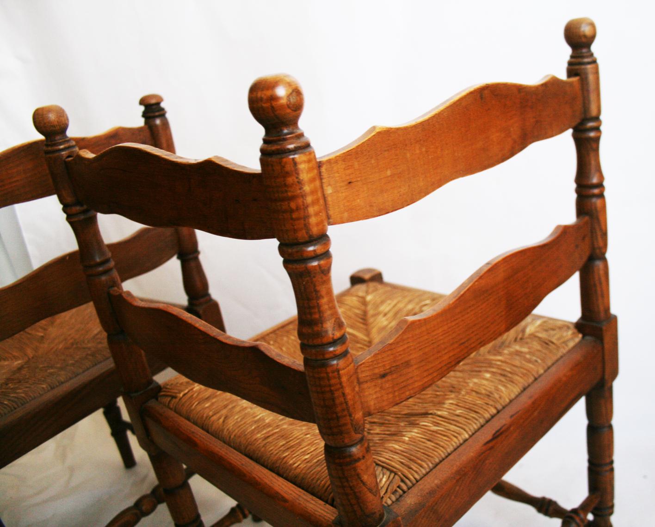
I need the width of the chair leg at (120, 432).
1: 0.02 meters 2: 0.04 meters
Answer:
2
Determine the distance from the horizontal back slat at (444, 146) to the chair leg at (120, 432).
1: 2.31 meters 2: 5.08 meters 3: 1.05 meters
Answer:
3
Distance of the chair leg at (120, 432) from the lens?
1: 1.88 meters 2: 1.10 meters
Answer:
1
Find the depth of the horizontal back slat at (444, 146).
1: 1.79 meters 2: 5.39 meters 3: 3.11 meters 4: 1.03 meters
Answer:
4
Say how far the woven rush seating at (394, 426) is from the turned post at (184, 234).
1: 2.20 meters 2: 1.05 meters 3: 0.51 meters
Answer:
3
